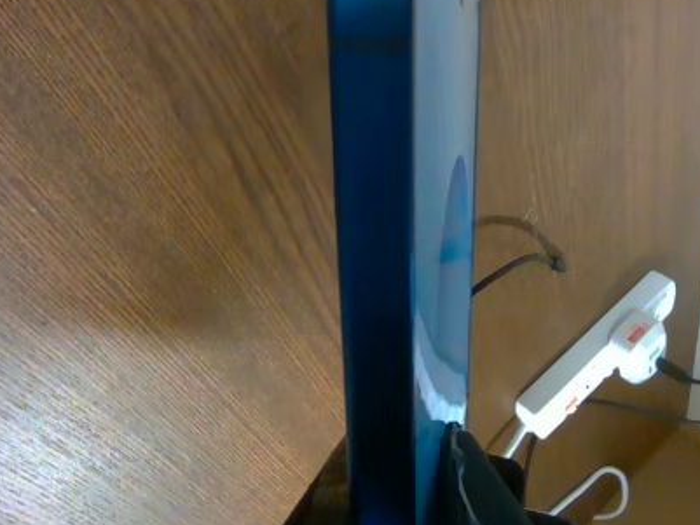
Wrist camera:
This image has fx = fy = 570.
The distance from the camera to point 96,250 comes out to 24.7 cm.
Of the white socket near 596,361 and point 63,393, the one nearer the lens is point 63,393.
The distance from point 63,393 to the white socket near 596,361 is 43.2 cm.
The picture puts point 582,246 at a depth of 45.0 cm.
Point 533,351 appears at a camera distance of 48.6 cm.
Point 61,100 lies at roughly 21.5 cm from the camera.
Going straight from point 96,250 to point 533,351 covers 36.7 cm.
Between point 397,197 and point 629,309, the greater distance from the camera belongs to point 629,309.
